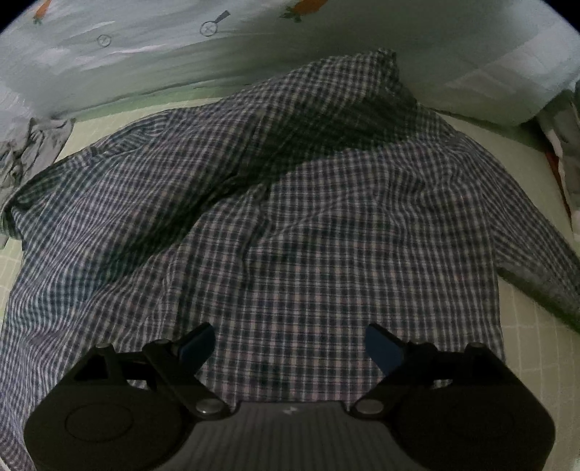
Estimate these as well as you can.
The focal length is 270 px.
What's the distance to the spot at (269, 60) from the camera position?
Answer: about 333 millimetres
Which has the larger distance to the camera, the spot at (242, 61) or the spot at (293, 119)?
Answer: the spot at (242, 61)
Estimate the camera's range to the spot at (390, 307).
Answer: about 219 millimetres
Which one is less deep in the scene, the spot at (365, 166) or the spot at (234, 353)?
Answer: the spot at (234, 353)
